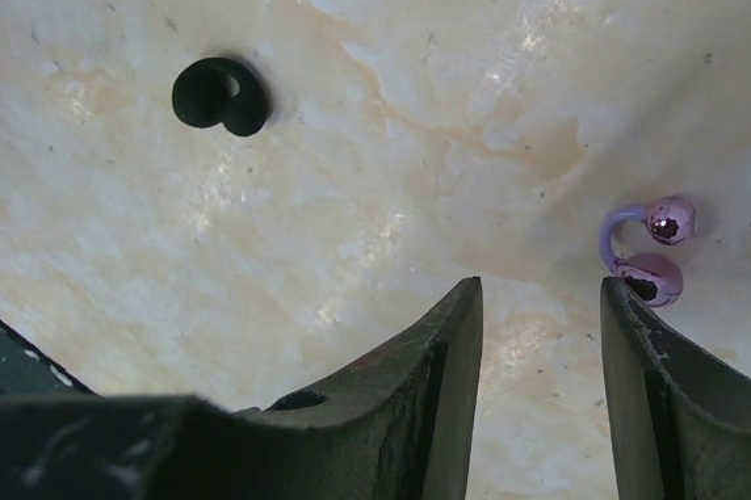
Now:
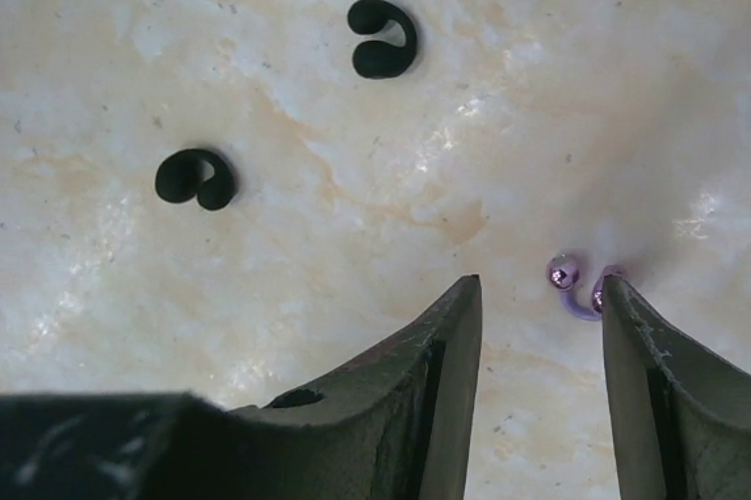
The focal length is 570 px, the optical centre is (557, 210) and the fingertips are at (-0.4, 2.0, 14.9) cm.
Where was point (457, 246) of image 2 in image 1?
[545, 183]
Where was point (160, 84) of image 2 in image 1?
out of view
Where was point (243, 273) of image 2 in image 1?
[293, 209]
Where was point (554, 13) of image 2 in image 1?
out of view
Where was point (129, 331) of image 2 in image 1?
[192, 265]
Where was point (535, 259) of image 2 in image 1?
[643, 201]
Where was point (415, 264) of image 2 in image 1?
[492, 204]
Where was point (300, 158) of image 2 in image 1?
[338, 65]
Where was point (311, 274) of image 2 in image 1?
[368, 213]
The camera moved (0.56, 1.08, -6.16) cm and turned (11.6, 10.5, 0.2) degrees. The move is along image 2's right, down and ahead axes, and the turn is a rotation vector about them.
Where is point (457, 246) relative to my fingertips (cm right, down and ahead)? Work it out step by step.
Same point in image 1: (545, 183)
Lens distortion: small
Without the rotation = (545, 183) rotated by (-11.6, -10.5, -0.2) degrees = (438, 300)
Shift in y = 300 - 246 = 54 px
Pixels from centre = 300 - 210 = 90 px
Depth = (focal length * move down - pixels from centre * move ahead) / shift = (570 * 1.08 - 90 * (-6.16)) / 54 = (615.6 - (-554.4)) / 54 = 1170 / 54 = 21.7 cm
Right of the camera = (x - centre x) * depth / focal length = (457 - 557) * 21.7 / 570 = -3.8 cm
Down from the camera = (y - centre y) * depth / focal length = (246 - 210) * 21.7 / 570 = 1.4 cm
From the fingertips = (right, down, depth) - fingertips = (-3.8, 1.4, 21.7) - (-0.4, 2.0, 14.9) = (-3.4, -0.6, 6.8) cm
Between the fingers? no
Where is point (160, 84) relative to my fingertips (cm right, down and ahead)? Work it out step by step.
Same point in image 1: out of view, so can't triangulate
Estimated depth: about 21.4 cm
Right of the camera: about -15.1 cm
Down from the camera: about -4.8 cm
From the fingertips = (right, down, depth) - fingertips = (-15.1, -4.8, 21.4) - (-0.4, 2.0, 14.9) = (-14.7, -6.8, 6.5) cm
Between the fingers? no
